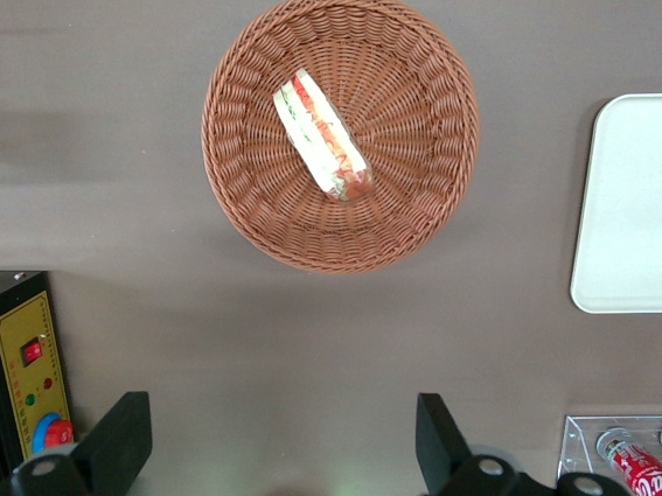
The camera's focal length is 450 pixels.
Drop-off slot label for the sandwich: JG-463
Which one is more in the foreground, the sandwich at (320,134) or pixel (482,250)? The sandwich at (320,134)
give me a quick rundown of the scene A round wicker basket holding a wrapped sandwich sits on a plain grey surface, with part of a white tray to the right. A black and yellow device with a red switch is at the lower left, and a red can in a clear container is at the lower right. Two black gripper fingers show along the bottom edge.
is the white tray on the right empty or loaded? The visible part of the tray is empty.
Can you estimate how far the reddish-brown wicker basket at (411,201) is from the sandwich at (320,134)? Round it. 15 cm
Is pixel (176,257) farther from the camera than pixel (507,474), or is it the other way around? Pixel (176,257)
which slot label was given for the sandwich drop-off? JG-463
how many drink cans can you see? There is one can in view.
